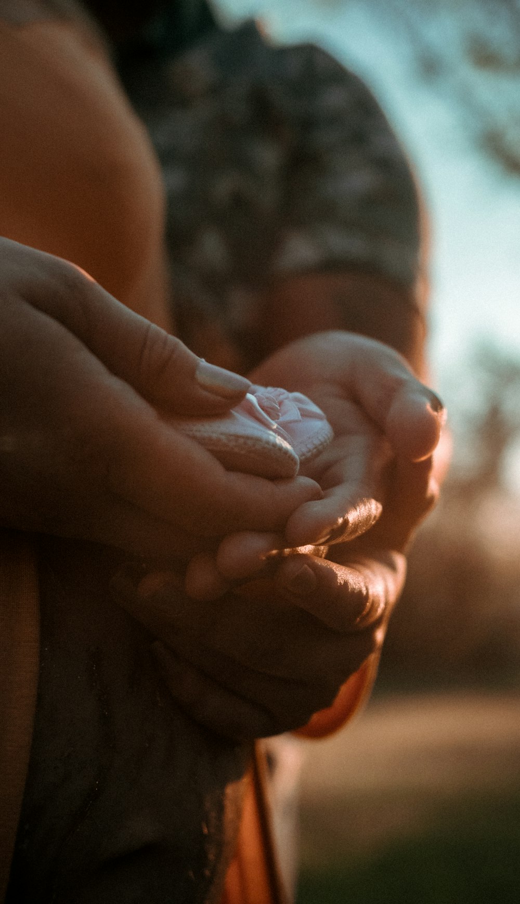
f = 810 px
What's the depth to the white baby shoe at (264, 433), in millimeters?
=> ~256 millimetres
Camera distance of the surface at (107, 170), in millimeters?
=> ~329 millimetres
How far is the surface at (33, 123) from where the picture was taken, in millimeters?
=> ~313 millimetres
